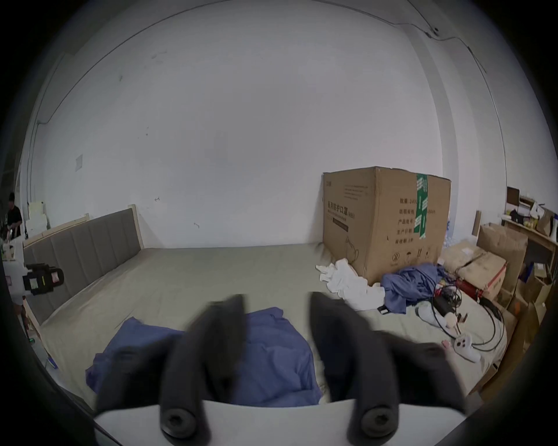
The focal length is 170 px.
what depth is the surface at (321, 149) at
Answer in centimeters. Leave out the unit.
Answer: 104.3
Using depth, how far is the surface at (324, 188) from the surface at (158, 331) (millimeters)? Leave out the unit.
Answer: 1163
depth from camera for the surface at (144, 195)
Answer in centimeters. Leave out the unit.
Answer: 103.6
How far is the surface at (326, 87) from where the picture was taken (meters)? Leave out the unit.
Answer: 0.918
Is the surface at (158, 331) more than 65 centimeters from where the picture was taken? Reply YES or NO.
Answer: NO.
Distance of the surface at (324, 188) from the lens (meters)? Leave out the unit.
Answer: 1.081
